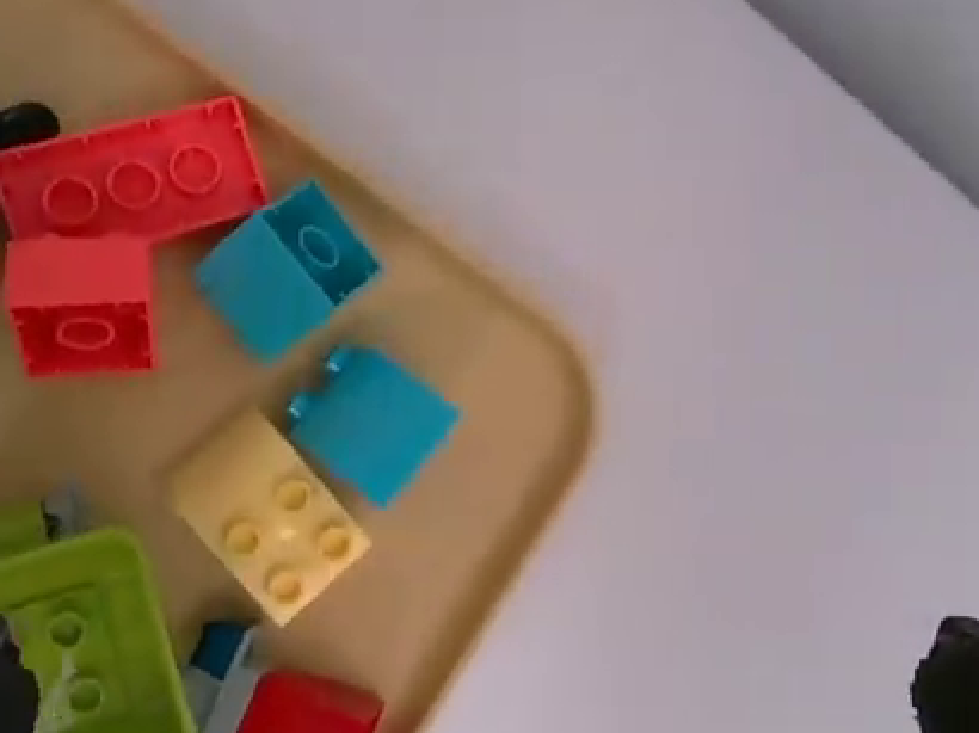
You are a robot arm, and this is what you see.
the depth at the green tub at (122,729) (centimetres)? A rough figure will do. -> 21 centimetres.
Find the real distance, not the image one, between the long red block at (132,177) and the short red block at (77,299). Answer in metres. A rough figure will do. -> 0.04 metres.
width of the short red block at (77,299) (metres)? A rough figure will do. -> 0.03 metres.
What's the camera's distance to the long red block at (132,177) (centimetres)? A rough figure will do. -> 24 centimetres.
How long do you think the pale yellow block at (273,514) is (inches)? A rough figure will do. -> 2 inches.
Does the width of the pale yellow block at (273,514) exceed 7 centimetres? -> No.
